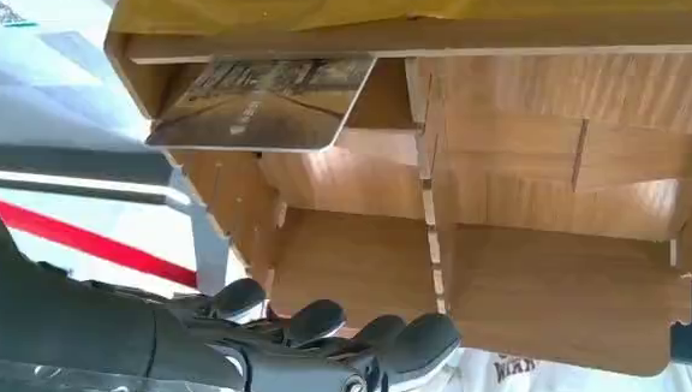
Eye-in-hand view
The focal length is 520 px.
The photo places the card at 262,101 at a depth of 5.5 inches.
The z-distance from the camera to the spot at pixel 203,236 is 49.0 inches.
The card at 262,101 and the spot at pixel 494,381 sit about 28.3 inches from each other.
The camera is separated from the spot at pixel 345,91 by 5.3 inches.
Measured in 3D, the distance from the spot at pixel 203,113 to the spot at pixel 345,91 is 1.6 inches.
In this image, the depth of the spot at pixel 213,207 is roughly 9.2 inches.
